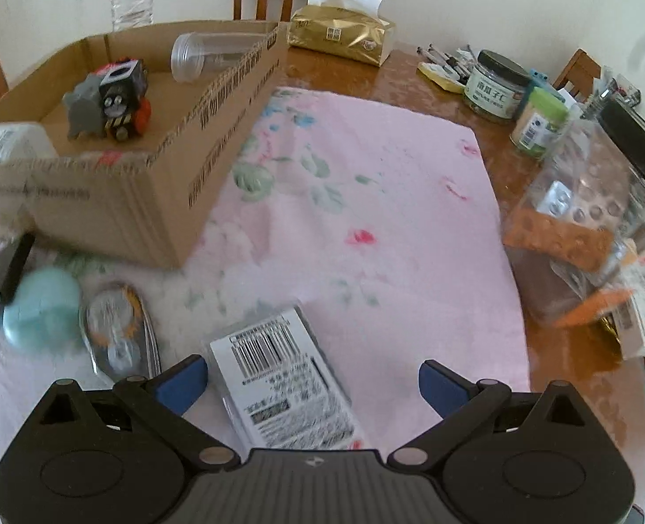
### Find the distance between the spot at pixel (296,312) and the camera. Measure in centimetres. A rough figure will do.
Roughly 17 centimetres from the viewpoint.

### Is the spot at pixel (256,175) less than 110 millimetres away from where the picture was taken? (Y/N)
N.

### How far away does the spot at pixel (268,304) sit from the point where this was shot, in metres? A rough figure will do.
Its depth is about 0.17 metres.

